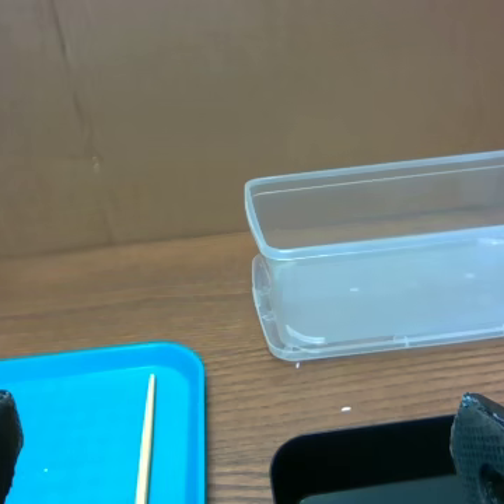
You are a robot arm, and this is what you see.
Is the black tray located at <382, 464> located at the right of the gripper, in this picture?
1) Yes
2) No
1)
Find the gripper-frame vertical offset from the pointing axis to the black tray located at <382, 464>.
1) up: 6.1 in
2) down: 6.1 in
2)
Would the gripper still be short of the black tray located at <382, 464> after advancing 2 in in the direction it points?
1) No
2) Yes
2)
